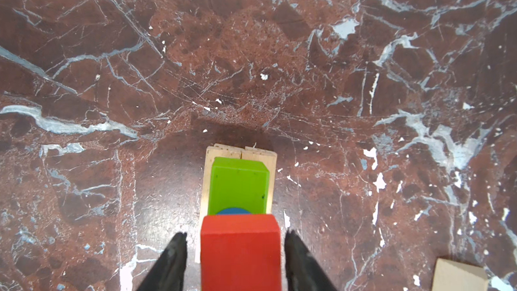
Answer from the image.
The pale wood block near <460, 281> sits 20.9 cm from the gripper's fingertips.
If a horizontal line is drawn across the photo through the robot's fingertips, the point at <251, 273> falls below it.
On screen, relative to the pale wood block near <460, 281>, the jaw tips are higher.
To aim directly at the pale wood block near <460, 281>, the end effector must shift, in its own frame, down.
